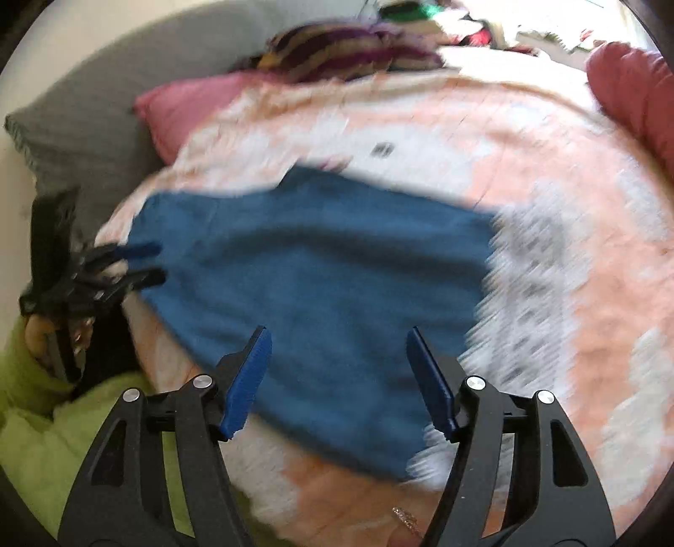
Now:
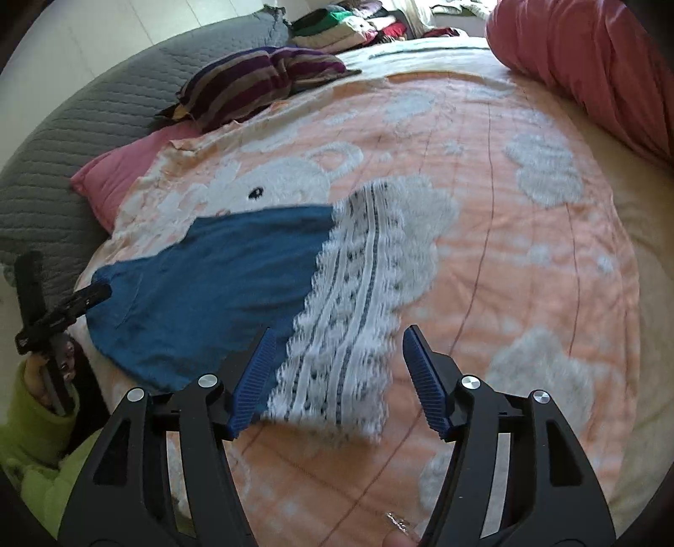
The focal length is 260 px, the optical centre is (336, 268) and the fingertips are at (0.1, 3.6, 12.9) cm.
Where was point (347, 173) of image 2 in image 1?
[483, 158]
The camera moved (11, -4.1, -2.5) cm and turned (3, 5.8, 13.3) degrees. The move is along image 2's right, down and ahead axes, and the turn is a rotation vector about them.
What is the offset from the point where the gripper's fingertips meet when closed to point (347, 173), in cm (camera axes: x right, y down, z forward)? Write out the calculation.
Match in image 1: (483, 158)
Lens distortion: too large to triangulate
Estimated depth ~ 31.2 cm
Right of the camera ~ 1.4 cm
Down from the camera ~ -12.0 cm
From the fingertips = (right, down, depth) - fingertips = (1.4, -12.0, 31.2) - (0.1, 3.6, 12.9) = (1.3, -15.6, 18.3) cm
Would the fingertips close on that exact spot? no
